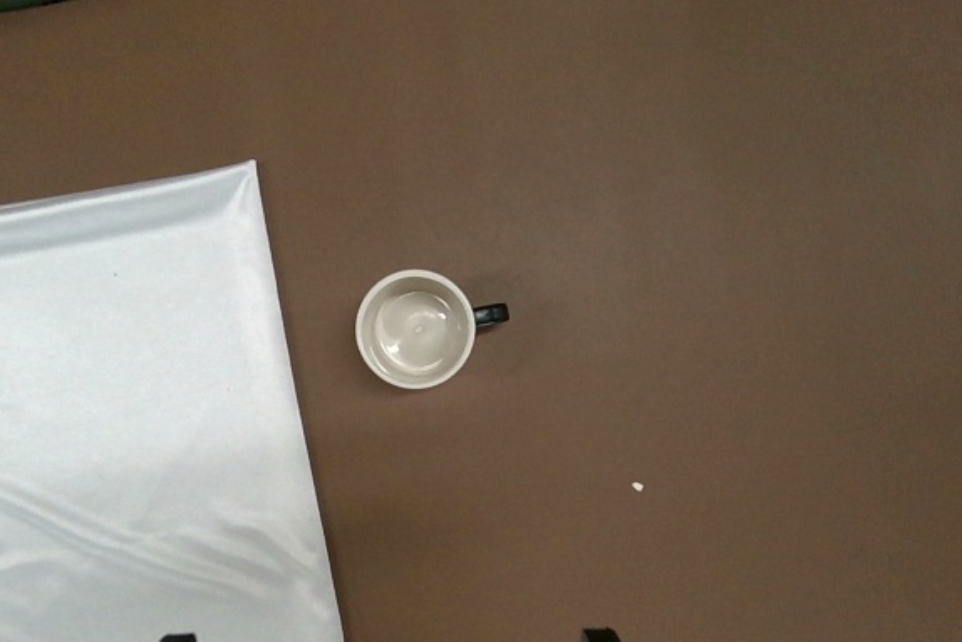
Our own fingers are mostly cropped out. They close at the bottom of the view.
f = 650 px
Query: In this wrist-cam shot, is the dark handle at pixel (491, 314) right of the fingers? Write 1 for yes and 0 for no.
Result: 1
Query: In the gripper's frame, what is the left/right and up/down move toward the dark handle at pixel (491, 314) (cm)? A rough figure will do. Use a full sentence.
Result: Aligning the claw with the dark handle at pixel (491, 314) in the end effector's frame takes 6 centimeters to the right and 9 centimeters up.
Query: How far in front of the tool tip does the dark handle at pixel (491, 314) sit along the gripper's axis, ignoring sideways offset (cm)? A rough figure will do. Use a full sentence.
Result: Projected onto the approach axis, the distance from the fingertips to the dark handle at pixel (491, 314) comes to 38 centimeters.
